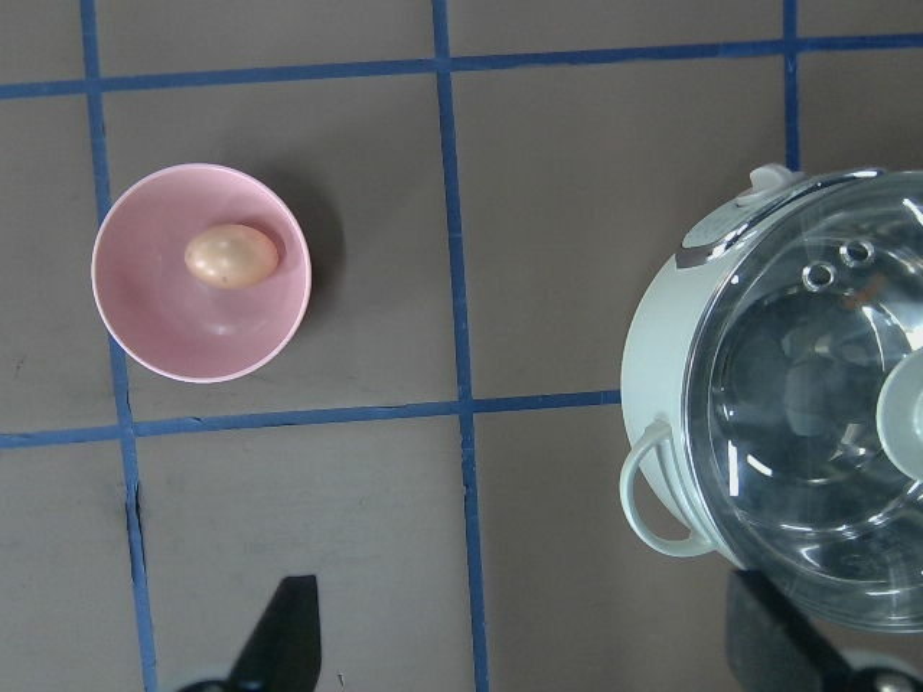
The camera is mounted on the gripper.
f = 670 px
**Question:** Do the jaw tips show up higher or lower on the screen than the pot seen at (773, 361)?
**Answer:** lower

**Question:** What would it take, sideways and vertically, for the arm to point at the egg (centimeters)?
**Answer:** left: 16.4 / up: 8.8

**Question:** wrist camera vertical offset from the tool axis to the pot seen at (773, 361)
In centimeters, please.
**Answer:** up: 2.1

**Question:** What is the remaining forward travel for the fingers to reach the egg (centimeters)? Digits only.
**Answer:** 27.6

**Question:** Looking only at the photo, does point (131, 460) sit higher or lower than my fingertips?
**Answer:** higher

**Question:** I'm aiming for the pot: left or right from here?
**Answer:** right

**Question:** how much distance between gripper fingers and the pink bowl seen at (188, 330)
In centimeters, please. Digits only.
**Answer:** 36.1

